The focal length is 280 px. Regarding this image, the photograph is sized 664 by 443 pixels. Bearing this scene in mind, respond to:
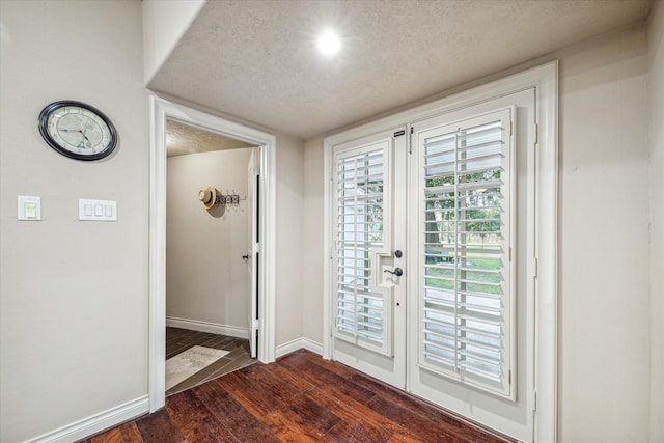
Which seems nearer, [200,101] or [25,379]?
[25,379]

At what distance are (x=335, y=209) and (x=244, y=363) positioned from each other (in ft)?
5.44

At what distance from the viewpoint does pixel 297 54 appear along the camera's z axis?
149cm

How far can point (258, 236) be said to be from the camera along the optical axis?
8.66 ft

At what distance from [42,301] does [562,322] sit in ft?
9.19

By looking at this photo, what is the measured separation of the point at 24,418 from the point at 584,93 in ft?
11.0

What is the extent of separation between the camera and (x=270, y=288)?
2584mm

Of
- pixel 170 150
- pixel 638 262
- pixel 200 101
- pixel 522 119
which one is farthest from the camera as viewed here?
pixel 170 150

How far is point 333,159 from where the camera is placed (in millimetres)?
2605

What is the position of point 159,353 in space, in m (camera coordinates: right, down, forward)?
(-1.19, 0.91, 1.91)

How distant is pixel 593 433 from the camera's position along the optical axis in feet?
4.46

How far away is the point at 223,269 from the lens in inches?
134

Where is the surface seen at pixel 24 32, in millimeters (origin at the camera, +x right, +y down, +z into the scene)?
(-1629, -1000, 1462)

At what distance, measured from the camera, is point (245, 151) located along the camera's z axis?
130 inches

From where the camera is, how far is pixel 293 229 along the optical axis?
2.80 meters

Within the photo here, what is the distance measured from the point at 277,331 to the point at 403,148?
79.3 inches

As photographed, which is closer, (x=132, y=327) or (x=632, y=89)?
(x=632, y=89)

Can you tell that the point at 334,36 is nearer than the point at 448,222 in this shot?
Yes

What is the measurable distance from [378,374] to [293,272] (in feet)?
3.93

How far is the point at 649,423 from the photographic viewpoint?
1234mm

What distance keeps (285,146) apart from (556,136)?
211 centimetres

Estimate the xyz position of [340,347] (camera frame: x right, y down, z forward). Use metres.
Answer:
(0.08, 1.15, 2.52)

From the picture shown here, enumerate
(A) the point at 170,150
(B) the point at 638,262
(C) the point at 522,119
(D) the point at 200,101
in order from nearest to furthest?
(B) the point at 638,262, (C) the point at 522,119, (D) the point at 200,101, (A) the point at 170,150
